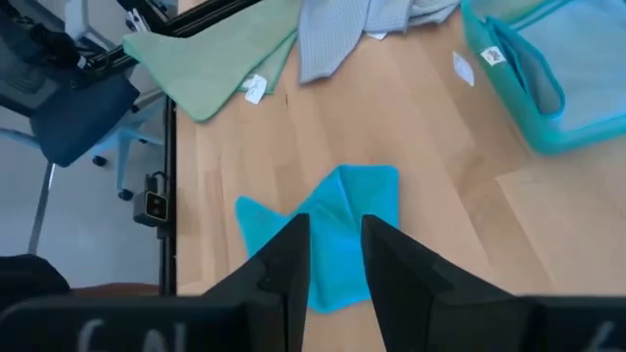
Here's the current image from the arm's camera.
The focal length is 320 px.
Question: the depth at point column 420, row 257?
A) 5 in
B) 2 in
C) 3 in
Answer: C)

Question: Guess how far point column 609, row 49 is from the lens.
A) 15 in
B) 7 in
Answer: A)

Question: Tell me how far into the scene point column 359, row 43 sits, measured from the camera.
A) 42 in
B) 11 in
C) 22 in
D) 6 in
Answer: C)

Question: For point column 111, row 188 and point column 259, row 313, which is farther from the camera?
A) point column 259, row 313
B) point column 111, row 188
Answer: B)

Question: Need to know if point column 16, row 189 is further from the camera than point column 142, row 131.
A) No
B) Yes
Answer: B)

